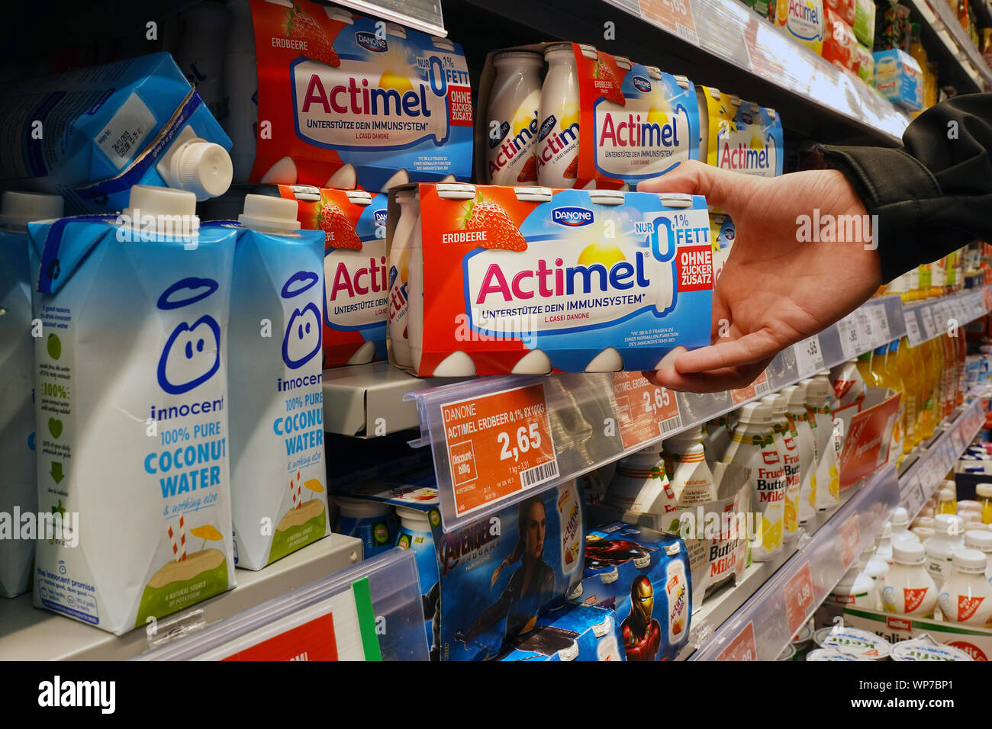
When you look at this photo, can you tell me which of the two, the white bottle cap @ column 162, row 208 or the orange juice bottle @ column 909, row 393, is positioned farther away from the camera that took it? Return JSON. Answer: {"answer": "orange juice bottle"}
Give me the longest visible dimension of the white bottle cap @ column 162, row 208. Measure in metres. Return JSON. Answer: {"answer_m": 0.04}
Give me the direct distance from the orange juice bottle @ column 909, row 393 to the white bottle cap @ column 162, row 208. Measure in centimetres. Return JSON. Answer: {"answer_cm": 186}
